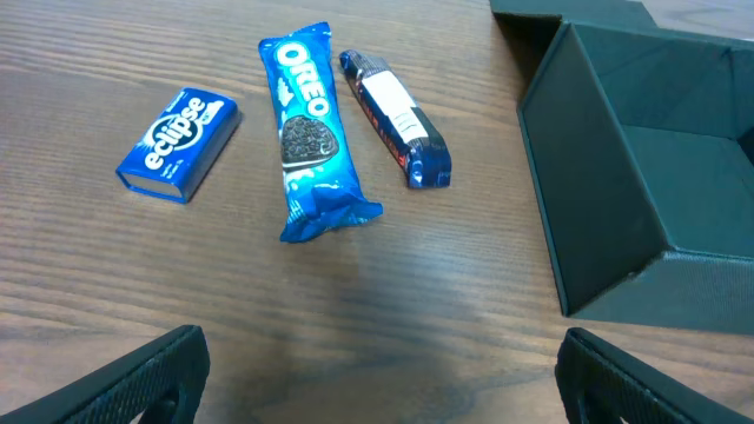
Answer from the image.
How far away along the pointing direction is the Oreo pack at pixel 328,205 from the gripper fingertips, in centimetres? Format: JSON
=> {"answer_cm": 11.4}
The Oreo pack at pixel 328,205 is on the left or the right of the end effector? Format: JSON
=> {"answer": "left"}
